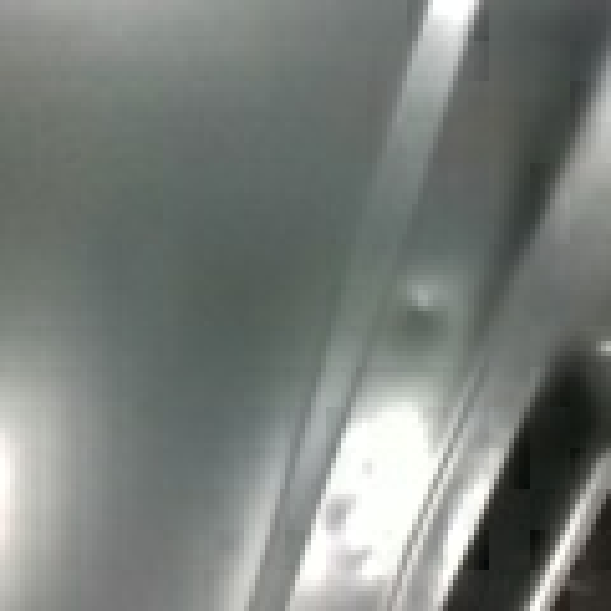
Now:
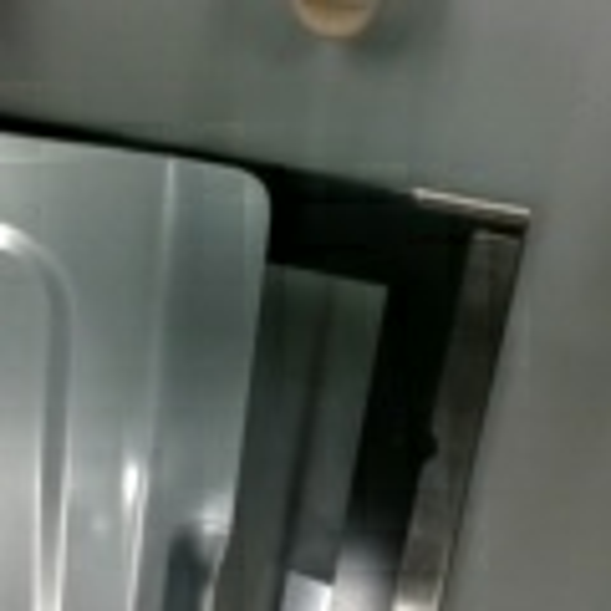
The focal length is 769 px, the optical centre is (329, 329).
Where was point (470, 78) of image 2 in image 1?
out of view
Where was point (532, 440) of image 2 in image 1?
out of view
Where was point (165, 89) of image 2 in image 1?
out of view
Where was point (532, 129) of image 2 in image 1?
out of view
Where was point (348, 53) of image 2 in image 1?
out of view
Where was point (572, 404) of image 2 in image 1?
out of view
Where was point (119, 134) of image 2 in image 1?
out of view
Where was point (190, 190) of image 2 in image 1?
out of view
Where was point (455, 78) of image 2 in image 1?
out of view
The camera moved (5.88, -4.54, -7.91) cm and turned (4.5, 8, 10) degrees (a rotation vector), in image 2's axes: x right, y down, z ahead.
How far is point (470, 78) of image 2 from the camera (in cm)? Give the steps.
Same point in image 1: out of view, so can't triangulate
Depth ≈ 22.2 cm
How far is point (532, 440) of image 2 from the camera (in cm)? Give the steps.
Same point in image 1: out of view, so can't triangulate
Depth ≈ 24.7 cm
